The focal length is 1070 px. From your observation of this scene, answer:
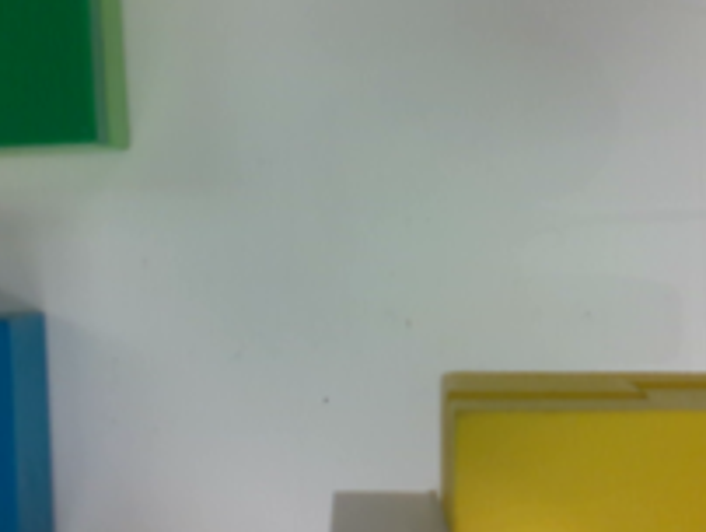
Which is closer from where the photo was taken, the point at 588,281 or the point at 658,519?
the point at 658,519

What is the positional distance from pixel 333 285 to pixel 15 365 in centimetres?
7.4

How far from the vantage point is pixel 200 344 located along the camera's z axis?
0.860 ft

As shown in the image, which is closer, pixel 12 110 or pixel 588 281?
pixel 12 110

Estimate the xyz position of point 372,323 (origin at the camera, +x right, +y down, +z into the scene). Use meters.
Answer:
(0.005, 0.014, 0.261)

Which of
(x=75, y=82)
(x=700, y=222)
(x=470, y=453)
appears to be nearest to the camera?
(x=470, y=453)

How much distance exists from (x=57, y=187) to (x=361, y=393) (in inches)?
3.50

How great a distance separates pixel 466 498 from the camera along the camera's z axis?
0.11 metres

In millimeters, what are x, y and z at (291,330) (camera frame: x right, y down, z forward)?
(-15, 16, 262)

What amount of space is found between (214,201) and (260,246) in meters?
0.02

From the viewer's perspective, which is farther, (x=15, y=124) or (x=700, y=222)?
(x=700, y=222)

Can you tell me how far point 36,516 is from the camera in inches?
9.91

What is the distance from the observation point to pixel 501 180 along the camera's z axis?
0.26 meters

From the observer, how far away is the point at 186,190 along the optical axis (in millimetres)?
260

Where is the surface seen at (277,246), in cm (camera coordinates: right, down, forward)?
(-1.8, -0.5, 26.1)

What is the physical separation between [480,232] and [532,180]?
18 mm

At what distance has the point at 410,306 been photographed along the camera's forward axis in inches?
10.26

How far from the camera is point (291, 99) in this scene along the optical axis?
25.8 centimetres

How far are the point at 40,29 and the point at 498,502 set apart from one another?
0.535ft

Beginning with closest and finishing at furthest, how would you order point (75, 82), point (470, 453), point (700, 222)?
point (470, 453) < point (75, 82) < point (700, 222)

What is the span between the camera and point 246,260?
26.1 centimetres

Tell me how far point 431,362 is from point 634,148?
0.07m

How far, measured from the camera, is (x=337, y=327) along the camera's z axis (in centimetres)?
26.1
